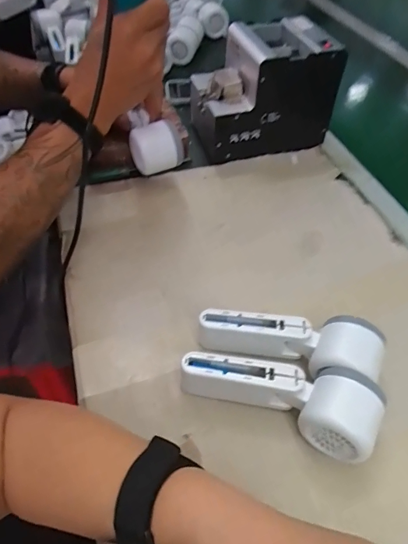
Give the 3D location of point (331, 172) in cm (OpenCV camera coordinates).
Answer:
(18.4, -14.3, 56.9)

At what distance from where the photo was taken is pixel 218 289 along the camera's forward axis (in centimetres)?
43.9

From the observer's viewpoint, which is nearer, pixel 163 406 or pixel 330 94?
pixel 163 406

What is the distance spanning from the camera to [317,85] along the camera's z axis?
20.62 inches

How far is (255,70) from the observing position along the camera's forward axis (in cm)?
51.3

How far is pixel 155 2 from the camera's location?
1.250 ft

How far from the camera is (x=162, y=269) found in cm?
45.1

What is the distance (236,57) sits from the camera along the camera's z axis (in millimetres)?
546

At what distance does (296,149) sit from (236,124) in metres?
0.11

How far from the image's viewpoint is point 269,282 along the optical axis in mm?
452

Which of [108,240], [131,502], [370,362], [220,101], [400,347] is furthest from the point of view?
[220,101]

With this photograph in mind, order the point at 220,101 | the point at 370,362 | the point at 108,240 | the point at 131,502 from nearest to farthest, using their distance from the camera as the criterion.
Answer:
the point at 131,502
the point at 370,362
the point at 108,240
the point at 220,101

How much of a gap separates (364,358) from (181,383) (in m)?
0.16

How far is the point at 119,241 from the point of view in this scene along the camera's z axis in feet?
1.57

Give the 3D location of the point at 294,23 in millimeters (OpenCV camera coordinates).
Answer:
(124, -344, 546)

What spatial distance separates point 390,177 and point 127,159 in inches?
66.76

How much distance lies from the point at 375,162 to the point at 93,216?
6.055 ft

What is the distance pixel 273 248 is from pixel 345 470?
0.811ft

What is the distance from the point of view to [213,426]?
343mm

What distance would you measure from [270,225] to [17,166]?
29.6 cm

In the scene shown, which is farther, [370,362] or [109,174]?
[109,174]

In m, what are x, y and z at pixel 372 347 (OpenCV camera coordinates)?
(0.146, 0.066, 0.344)

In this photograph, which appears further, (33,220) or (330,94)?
(330,94)
